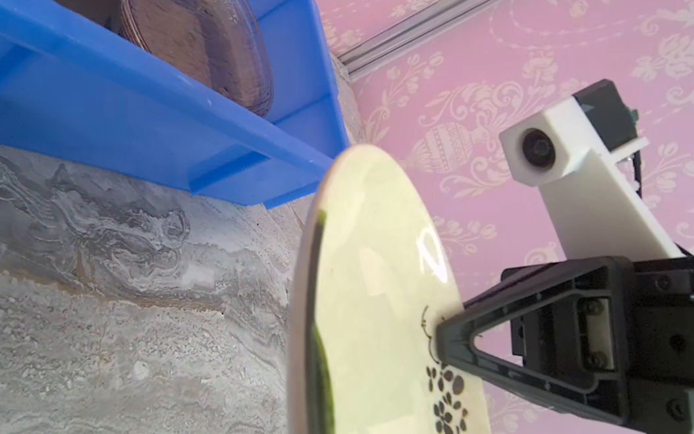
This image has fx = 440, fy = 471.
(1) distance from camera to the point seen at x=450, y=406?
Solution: 20.9 cm
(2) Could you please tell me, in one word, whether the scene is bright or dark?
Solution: Bright
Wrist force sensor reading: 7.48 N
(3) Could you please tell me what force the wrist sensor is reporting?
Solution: The wrist sensor is reporting a force of 7.48 N.
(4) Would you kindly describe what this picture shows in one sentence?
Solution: A black gripper holds a cream plate with a dark floral design near a blue plastic container, with a grey marbled surface and pink patterned wallpaper around it.
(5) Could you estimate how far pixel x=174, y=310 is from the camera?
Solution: 26.8 cm
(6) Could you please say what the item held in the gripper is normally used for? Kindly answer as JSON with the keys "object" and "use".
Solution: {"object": "plate", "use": "serving or holding food"}
